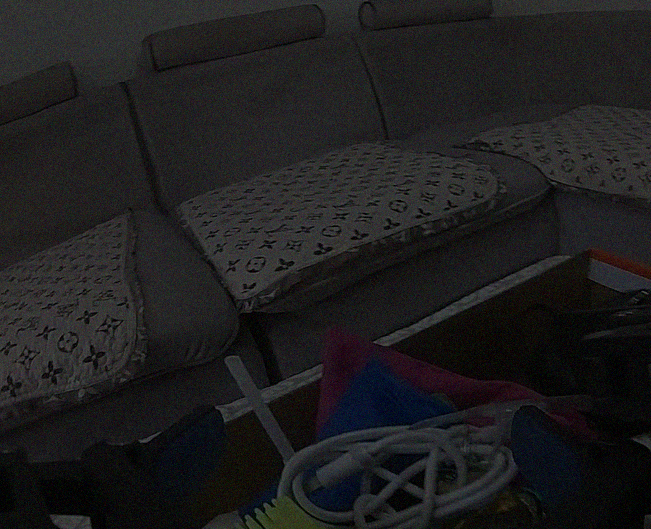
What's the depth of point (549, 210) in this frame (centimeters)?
113.0
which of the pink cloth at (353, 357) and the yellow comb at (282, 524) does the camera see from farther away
pink cloth
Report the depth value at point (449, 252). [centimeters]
100.6
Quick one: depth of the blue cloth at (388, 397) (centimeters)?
20.9
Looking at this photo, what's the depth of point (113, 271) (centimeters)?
91.0
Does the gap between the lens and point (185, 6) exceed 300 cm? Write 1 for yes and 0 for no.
0
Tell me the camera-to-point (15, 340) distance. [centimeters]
72.6
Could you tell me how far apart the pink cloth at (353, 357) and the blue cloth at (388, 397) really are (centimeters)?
3.3
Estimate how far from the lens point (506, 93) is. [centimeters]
185.5
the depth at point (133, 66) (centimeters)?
141.7
